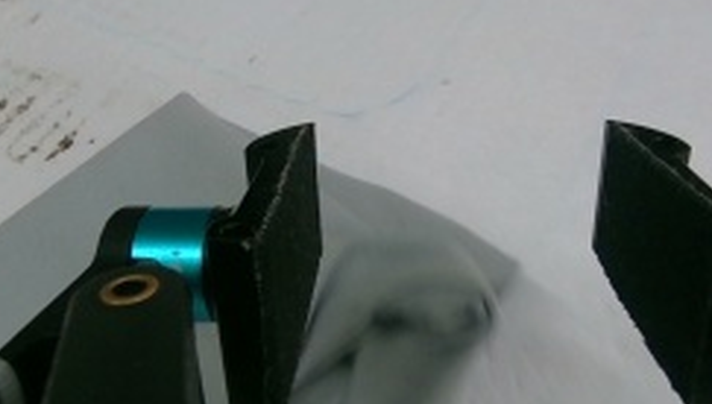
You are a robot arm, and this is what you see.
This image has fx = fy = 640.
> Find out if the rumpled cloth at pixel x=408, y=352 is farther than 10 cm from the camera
yes
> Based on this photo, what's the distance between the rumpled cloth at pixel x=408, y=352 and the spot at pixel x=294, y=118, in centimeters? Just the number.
11.1
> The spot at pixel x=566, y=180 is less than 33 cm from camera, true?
yes
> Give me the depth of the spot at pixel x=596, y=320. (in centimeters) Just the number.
19.4
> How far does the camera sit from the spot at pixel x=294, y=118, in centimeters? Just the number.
26.2
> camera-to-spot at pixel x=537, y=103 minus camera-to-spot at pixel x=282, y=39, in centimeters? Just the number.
-4.4
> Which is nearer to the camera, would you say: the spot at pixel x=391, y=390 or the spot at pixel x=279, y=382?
spot at pixel x=279, y=382
